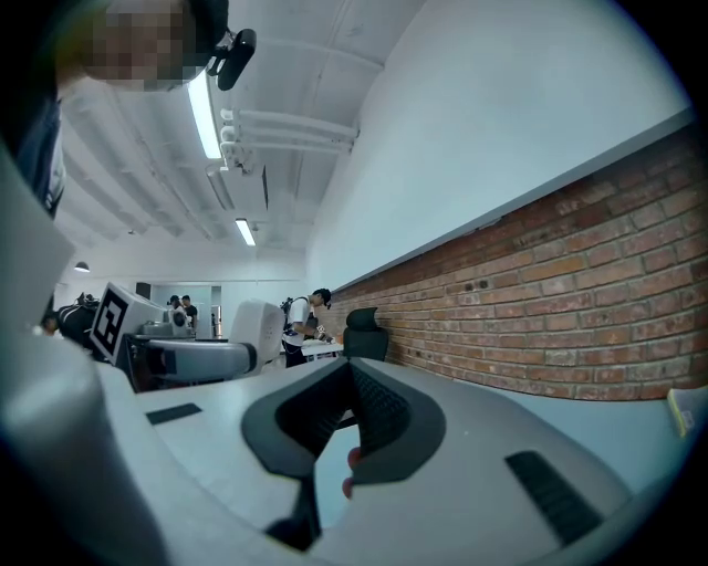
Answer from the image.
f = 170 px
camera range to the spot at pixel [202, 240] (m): 3.94
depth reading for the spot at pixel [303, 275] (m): 4.70
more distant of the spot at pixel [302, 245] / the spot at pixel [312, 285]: spot at pixel [302, 245]
